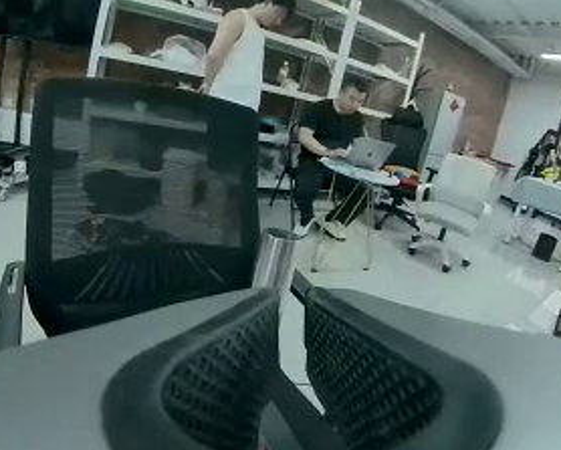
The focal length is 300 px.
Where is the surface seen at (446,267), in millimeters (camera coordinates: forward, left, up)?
(2358, -1329, -393)

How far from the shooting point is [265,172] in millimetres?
3017

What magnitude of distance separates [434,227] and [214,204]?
3.049 meters

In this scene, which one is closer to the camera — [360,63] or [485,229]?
[360,63]

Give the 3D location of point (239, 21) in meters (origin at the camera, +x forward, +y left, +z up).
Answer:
(1.486, 0.254, 1.146)

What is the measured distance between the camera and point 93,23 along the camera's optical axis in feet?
5.829

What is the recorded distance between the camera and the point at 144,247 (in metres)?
0.637

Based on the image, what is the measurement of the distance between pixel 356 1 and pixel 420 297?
2570mm

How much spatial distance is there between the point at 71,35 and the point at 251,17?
4.734 ft

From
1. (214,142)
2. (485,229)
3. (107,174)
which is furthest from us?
(485,229)

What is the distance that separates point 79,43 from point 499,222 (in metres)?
5.451

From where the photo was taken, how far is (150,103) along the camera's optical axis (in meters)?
0.590

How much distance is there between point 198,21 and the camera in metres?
2.270

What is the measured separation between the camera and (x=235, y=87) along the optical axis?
165.7 centimetres

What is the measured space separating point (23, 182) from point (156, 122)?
2.126 meters

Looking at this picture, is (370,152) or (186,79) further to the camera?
(186,79)

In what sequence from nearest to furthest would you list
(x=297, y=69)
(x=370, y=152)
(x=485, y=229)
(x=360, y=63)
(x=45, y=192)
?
1. (x=45, y=192)
2. (x=370, y=152)
3. (x=360, y=63)
4. (x=297, y=69)
5. (x=485, y=229)

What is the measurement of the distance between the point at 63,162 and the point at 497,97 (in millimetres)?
6989

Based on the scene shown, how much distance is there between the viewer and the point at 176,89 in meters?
0.619

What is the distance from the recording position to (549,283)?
2.471 m

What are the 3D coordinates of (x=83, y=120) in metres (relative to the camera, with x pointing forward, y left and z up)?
(0.518, 0.386, 0.183)

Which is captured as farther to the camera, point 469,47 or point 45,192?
point 469,47

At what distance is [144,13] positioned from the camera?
2.136 meters
